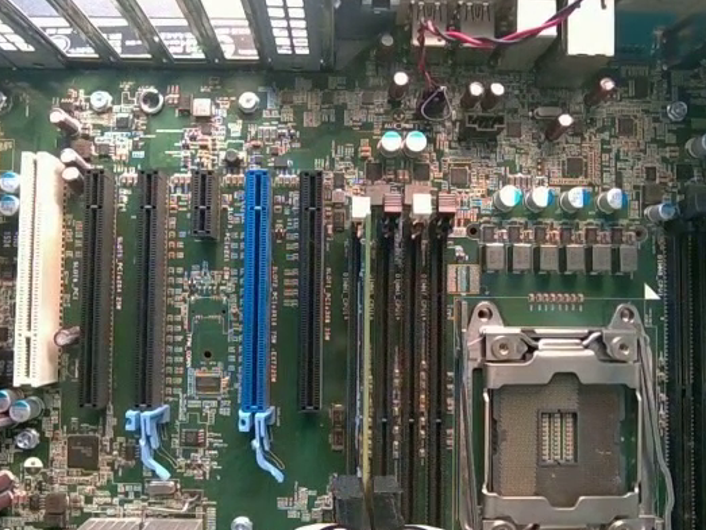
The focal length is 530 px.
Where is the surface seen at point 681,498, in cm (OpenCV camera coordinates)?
(12.6, 9.0, 20.2)

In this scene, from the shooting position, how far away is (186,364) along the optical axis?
0.664ft

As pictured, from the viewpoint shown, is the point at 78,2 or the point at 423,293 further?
the point at 423,293

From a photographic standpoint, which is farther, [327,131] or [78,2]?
[327,131]

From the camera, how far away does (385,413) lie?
201 mm

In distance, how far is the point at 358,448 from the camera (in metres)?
0.197

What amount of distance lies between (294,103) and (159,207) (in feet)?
0.219

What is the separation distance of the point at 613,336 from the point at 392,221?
9.6cm

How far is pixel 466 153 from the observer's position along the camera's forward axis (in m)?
0.213

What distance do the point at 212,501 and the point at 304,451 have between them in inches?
1.57

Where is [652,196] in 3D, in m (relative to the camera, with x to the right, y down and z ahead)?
(0.119, -0.027, 0.214)

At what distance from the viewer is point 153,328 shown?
19.9 centimetres

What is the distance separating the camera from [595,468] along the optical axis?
20.2cm

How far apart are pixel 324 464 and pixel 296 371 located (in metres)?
0.037

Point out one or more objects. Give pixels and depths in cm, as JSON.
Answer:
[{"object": "ram", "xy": [362, 348], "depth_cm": 19.7}, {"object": "processor socket", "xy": [558, 429], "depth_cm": 20.3}]

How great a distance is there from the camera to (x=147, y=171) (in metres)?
0.201

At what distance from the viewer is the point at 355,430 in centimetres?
20.1
